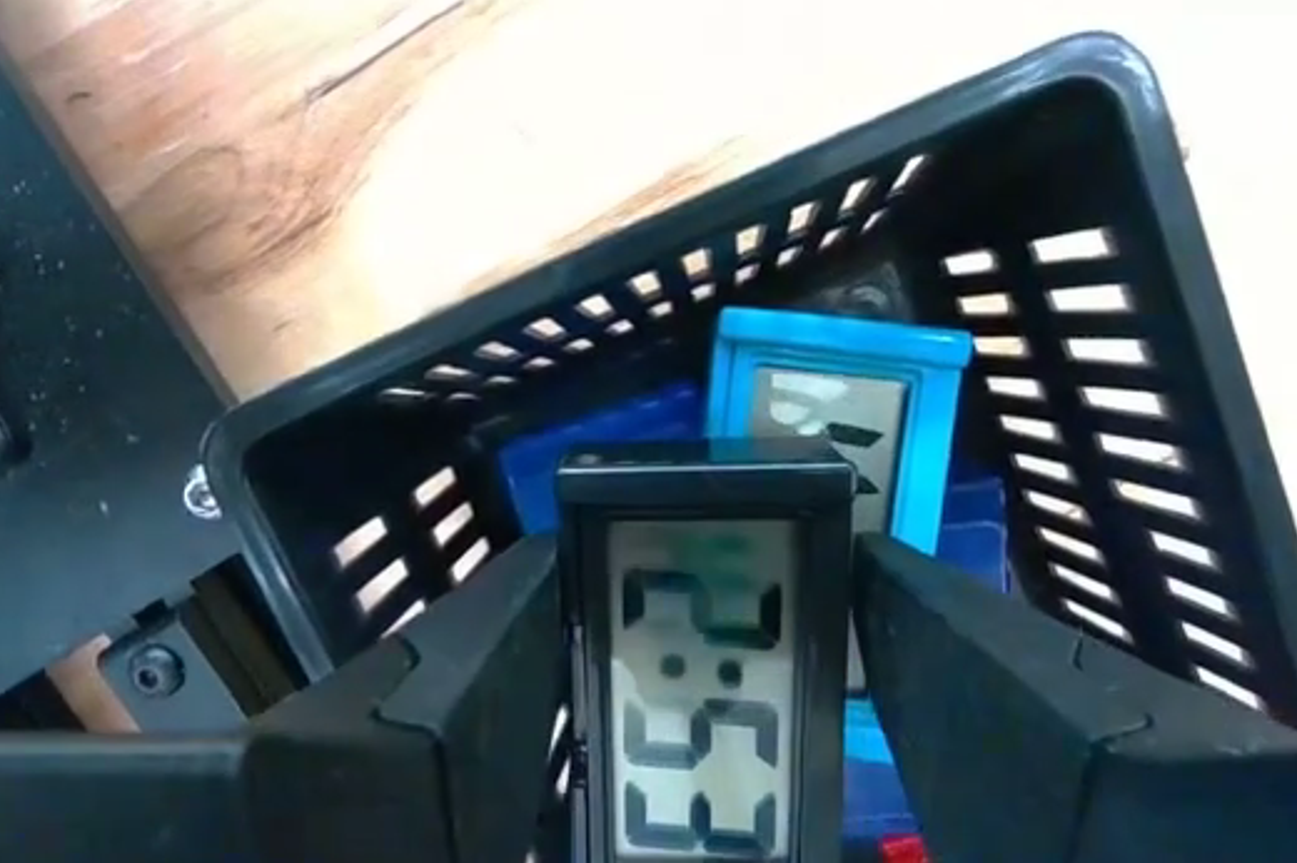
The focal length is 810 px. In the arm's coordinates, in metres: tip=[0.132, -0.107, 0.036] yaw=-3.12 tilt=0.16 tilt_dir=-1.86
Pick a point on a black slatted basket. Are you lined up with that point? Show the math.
Black slatted basket: at (1073, 300)
Spot straight below the gripper: (703, 571)
Gap right in the picture: about 0.046 m
Gap up in the picture: about 0.037 m
Picture right, in the arm's axes = (cos(yaw), sin(yaw)) = (cos(-3.12), sin(-3.12)) = (-1.000, -0.022)
Picture up, in the arm's axes = (-sin(yaw), cos(yaw)) = (0.022, -1.000)
Move = gap right * picture right + gap up * picture up = 0.046 * (-1.000, -0.022) + 0.037 * (0.022, -1.000) = (-0.045, -0.038) m
Goal = tip + move = (0.132, -0.107) + (-0.045, -0.038) = (0.087, -0.145) m
Distance to move = sqrt((-0.045)^2 + (-0.038)^2) = 0.059 m
Lined up (within 0.02 m)? 0.059 >= 0.02, so no
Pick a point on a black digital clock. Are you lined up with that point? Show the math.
Black digital clock: at (704, 649)
Spot straight below the gripper: (703, 571)
Gap right in the picture: about -0.002 m
Gap up in the picture: about -0.003 m
Picture right, in the arm's axes = (cos(yaw), sin(yaw)) = (cos(-3.12), sin(-3.12)) = (-1.000, -0.022)
Picture up, in the arm's axes = (-sin(yaw), cos(yaw)) = (0.022, -1.000)
Move = gap right * picture right + gap up * picture up = -0.002 * (-1.000, -0.022) + (-0.003) * (0.022, -1.000) = (0.002, 0.003) m
Goal = tip + move = (0.132, -0.107) + (0.002, 0.003) = (0.134, -0.104) m
Distance to move = sqrt(0.002^2 + 0.003^2) = 0.004 m
Lined up (within 0.02 m)? 0.004 < 0.02, so yes
